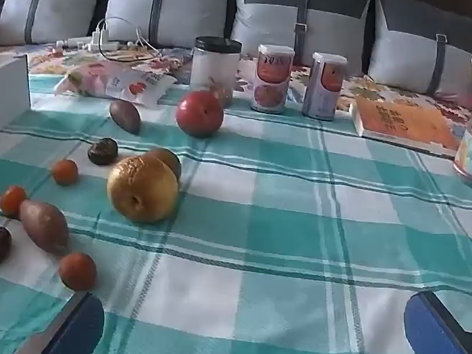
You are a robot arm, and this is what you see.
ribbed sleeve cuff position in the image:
No ribbed sleeve cuff visible
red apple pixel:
(199, 113)
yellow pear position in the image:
(143, 188)
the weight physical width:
Not in frame
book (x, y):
(406, 125)
